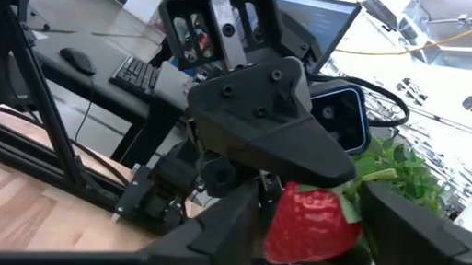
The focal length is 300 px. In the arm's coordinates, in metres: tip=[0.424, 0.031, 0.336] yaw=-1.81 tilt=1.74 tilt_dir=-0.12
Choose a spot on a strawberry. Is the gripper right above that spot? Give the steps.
Strawberry: pixel (312, 236)
Where the gripper would land: (310, 193)
Error right in the image ≈ 0.006 m
Error up in the image ≈ -0.011 m
Image right, in the arm's axes = (cos(yaw), sin(yaw)) = (cos(-1.81), sin(-1.81)) = (-0.237, -0.972)
Image up, in the arm's axes = (-sin(yaw), cos(yaw)) = (0.972, -0.237)
Move = error right × image right + error up × image up = 0.006 × (-0.237, -0.972) + (-0.011) × (0.972, -0.237) = (-0.012, -0.003) m
New position = tip + move = (0.424, 0.031) + (-0.012, -0.003) = (0.412, 0.028) m
Length of the move = √((-0.012)² + (-0.003)²) = 0.012 m
Lined up (within 0.02 m)? 0.012 < 0.02, so yes
